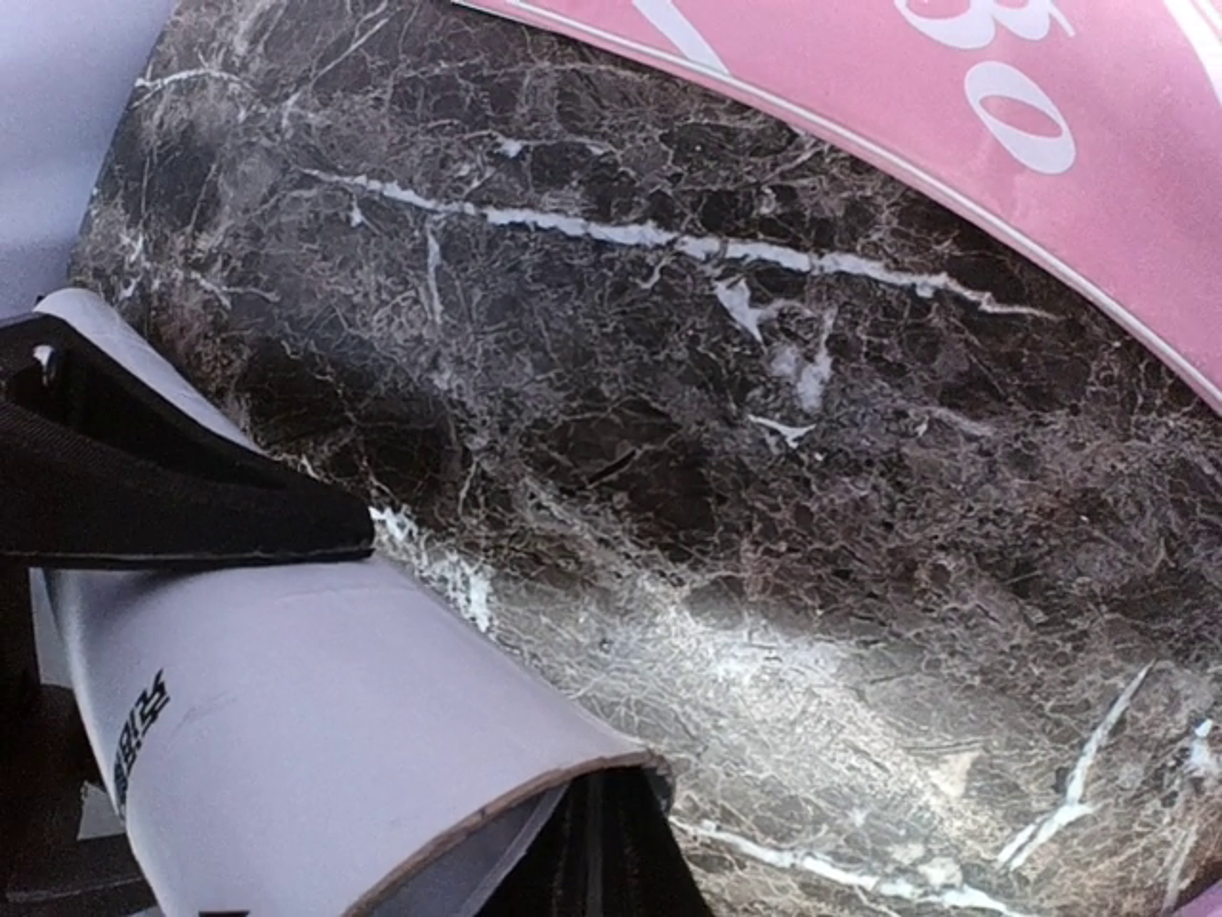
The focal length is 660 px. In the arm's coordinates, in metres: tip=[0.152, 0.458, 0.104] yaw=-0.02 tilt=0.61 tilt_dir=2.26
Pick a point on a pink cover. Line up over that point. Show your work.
Pink cover: at (1058, 123)
Spot straight below the gripper: (729, 648)
Gap right in the picture ≈ 0.097 m
Gap up in the picture ≈ 0.139 m
Picture right, in the arm's axes = (cos(yaw), sin(yaw)) = (cos(-0.02), sin(-0.02)) = (1.000, -0.020)
Picture up, in the arm's axes = (-sin(yaw), cos(yaw)) = (0.020, 1.000)
Move = gap right × picture right + gap up × picture up = 0.097 × (1.000, -0.020) + 0.139 × (0.020, 1.000) = (0.100, 0.137) m
Target = tip + move = (0.152, 0.458) + (0.100, 0.137) = (0.252, 0.595) m
Length of the move = √(0.100² + 0.137²) = 0.170 m
Lined up to begin with (within 0.02 m)? 0.170 ≥ 0.02, so no
